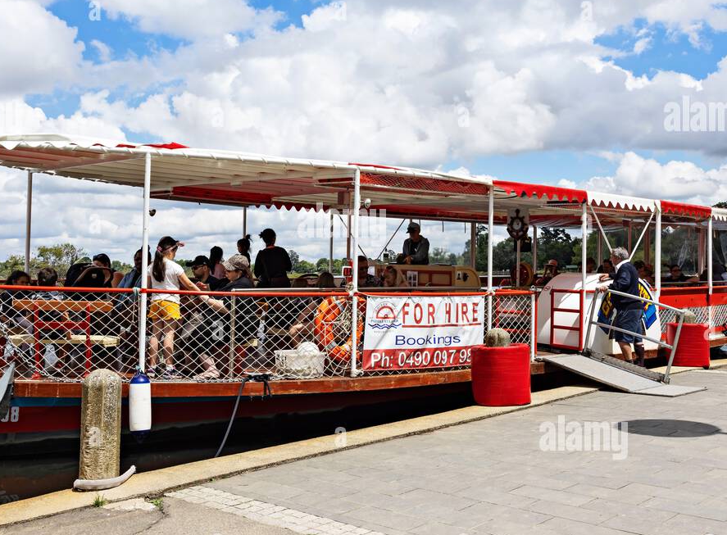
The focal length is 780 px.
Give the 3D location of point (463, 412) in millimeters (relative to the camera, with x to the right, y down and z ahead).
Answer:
(1226, 1782, 9634)

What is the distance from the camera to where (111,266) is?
39.1ft

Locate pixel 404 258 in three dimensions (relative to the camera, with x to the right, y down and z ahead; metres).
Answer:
(0.78, -0.17, 15.00)

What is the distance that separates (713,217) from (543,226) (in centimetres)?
369

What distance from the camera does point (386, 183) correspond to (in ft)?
34.7

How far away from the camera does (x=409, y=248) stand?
15.1 metres

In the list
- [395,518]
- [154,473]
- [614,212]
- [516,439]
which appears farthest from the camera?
[614,212]

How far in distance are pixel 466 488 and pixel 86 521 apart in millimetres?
2902

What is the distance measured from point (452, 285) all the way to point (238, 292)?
612 centimetres

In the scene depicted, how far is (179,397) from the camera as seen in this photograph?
337 inches

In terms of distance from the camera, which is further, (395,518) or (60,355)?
(60,355)

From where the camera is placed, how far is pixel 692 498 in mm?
5924

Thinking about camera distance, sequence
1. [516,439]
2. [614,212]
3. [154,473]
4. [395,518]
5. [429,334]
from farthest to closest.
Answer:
[614,212] > [429,334] > [516,439] > [154,473] > [395,518]

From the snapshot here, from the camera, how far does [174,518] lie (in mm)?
5571

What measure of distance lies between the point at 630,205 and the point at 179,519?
9912 mm

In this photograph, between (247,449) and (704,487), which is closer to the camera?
(704,487)

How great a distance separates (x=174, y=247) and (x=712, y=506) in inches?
228

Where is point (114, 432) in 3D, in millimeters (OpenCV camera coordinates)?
(-2122, 1403, 6595)

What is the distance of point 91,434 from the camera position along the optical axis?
6.47 m

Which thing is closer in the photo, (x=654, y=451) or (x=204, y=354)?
(x=654, y=451)

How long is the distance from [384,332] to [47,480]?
4.25 metres

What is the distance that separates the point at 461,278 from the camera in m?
14.1

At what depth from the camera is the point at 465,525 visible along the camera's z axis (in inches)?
209
